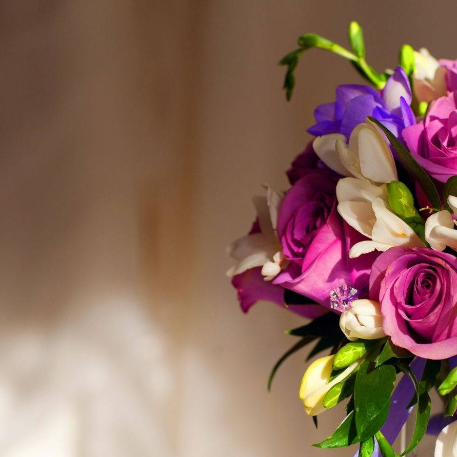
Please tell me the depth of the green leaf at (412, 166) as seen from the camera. About 47.2 cm.
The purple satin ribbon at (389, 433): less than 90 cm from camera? Yes.
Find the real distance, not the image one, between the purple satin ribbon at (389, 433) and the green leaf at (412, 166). About 12.2 cm.
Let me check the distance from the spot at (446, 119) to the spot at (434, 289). About 7.8 cm.
